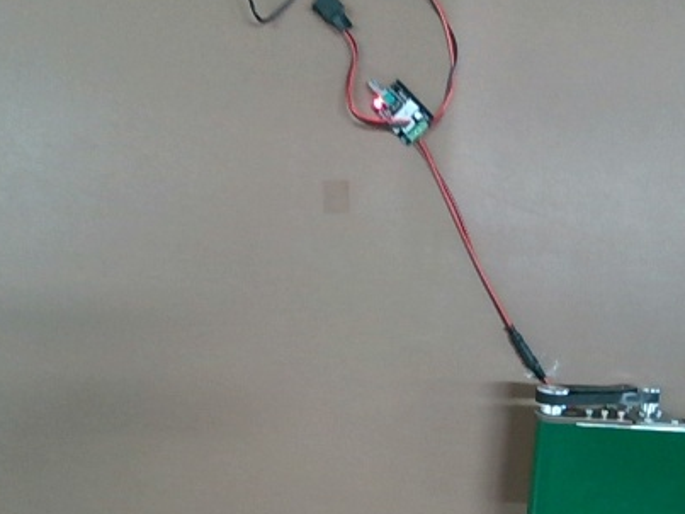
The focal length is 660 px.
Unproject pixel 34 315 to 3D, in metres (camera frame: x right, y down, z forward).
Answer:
(-0.276, 0.053, 0.602)

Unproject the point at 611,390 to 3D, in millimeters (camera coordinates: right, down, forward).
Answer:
(242, 120, 574)

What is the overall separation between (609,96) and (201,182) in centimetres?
38.1

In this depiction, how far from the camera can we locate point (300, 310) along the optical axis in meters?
0.606

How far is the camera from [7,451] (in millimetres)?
606

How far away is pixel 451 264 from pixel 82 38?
38.2 centimetres

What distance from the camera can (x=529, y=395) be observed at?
0.612 metres

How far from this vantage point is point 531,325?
0.609 meters

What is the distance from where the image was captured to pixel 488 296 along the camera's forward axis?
607mm

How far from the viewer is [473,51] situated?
59.8cm

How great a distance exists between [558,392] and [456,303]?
0.399 ft

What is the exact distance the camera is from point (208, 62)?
0.596 m

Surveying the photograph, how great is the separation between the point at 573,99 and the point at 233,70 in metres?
0.309

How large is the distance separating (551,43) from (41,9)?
0.451 m

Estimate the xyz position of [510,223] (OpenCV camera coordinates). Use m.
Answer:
(0.156, -0.030, 0.605)

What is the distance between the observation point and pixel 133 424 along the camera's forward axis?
607 millimetres

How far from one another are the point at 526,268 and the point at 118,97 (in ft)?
1.305

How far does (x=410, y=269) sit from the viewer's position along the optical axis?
1.987 ft
